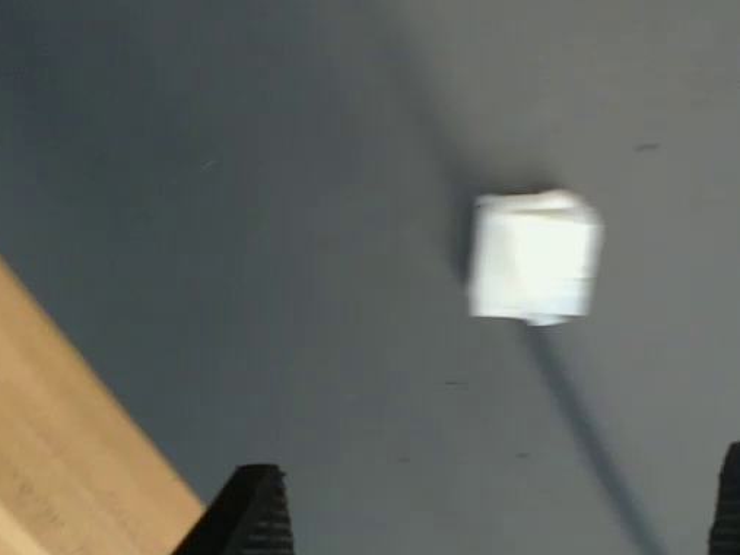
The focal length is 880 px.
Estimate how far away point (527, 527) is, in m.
0.24
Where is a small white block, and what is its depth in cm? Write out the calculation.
Pixel: (536, 241)
Edge pixels: (528, 319), (542, 193)
Apparent size = √((542 - 528)² + (319 - 193)²) = 127 px
Physical size ≈ 2.8 cm
Distance = focal length · physical size / apparent size = 880 · 2.8 / 127 = 19.4 cm
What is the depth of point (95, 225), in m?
0.19
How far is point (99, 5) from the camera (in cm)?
17.1
